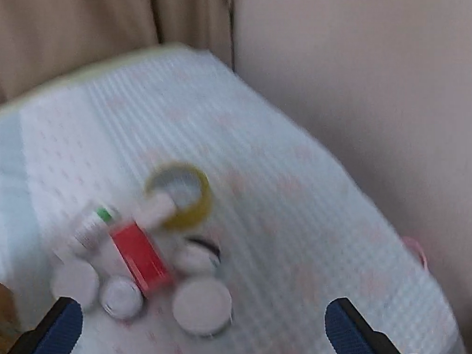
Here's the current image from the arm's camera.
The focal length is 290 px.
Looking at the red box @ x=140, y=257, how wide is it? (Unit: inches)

1.7 in

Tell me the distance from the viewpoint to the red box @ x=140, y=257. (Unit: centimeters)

35.8 cm

